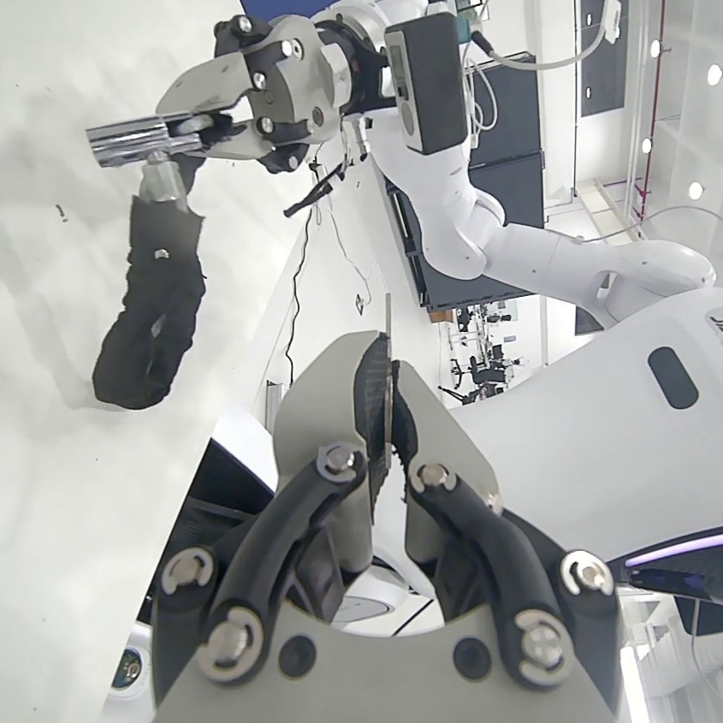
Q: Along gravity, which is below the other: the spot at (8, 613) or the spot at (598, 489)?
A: the spot at (8, 613)
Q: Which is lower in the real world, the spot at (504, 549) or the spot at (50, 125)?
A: the spot at (50, 125)
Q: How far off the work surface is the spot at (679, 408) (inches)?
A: ~15.9in
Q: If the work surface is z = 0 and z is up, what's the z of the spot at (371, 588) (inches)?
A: ~3.4in
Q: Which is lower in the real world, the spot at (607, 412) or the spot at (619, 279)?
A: the spot at (607, 412)
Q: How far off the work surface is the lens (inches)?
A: ~10.4in
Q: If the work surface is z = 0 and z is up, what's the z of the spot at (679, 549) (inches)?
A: ~15.1in
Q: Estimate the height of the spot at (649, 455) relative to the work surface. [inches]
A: ~14.7in
